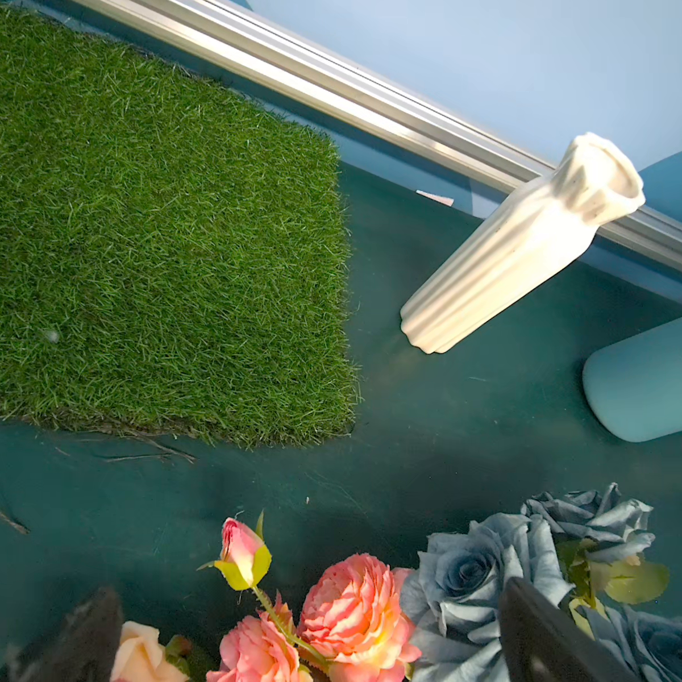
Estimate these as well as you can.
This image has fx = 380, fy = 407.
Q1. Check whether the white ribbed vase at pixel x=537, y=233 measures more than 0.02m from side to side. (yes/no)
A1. yes

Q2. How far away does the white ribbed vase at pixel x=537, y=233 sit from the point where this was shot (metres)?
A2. That's 0.222m.

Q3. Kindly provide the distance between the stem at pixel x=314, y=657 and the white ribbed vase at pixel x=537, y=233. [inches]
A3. 10.1in or so.

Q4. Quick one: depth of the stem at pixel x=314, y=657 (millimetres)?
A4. 208mm or so.

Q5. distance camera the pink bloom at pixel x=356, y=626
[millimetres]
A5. That's 203mm.

